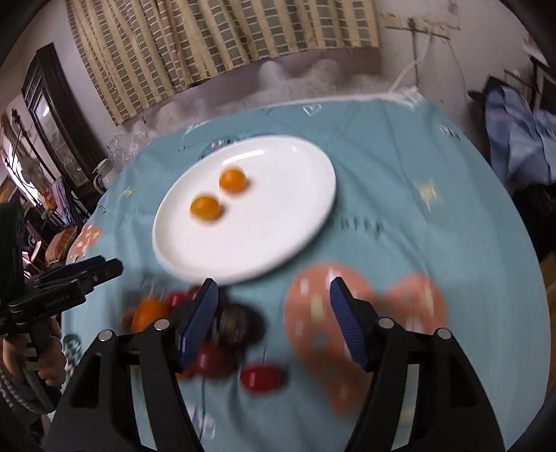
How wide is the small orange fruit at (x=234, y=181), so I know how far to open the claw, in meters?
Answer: It's about 0.041 m across.
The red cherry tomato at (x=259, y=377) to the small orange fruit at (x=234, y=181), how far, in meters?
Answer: Roughly 0.240 m.
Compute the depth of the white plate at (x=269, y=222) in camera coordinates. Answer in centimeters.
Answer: 25.3 cm.
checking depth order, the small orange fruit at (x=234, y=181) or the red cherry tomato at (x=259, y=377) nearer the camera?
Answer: The red cherry tomato is nearer the lens.
